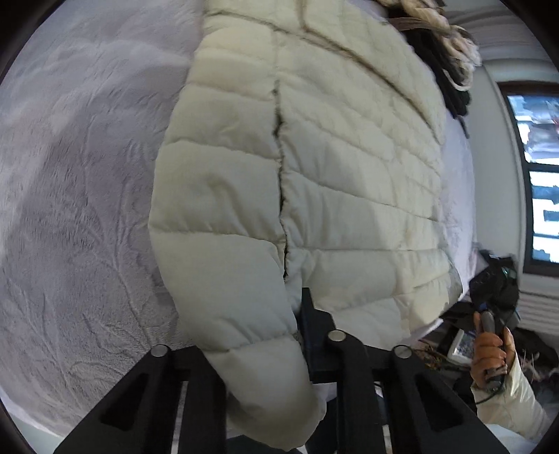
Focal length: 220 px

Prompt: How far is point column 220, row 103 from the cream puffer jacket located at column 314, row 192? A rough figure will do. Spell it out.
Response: seventy-four millimetres

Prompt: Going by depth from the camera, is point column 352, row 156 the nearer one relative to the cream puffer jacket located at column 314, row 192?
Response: no

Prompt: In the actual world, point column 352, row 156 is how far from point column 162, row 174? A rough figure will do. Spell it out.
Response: one hundred thirty millimetres

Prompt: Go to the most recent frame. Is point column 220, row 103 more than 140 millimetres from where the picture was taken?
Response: no

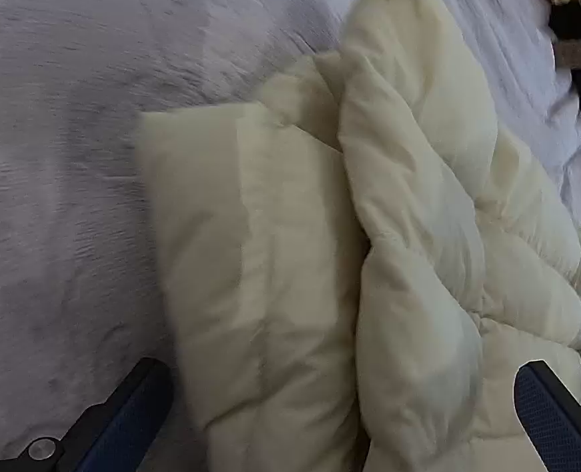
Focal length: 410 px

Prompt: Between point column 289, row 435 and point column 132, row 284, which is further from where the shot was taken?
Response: point column 132, row 284

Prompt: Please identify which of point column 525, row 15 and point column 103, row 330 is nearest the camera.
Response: point column 103, row 330

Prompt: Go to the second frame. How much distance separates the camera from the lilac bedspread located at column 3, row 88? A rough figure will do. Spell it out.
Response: ninety-two millimetres

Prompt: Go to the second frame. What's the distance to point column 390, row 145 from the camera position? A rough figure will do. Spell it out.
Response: one hundred two millimetres

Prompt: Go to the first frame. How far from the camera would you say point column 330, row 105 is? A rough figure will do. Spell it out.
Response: one hundred thirty-eight millimetres

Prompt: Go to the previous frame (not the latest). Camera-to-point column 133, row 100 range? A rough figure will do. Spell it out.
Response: ninety-seven millimetres

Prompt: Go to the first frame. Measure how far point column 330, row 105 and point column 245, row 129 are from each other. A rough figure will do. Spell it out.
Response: eighty-one millimetres

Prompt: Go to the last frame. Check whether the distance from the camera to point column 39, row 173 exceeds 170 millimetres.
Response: no

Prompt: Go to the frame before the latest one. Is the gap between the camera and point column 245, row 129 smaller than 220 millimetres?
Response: yes

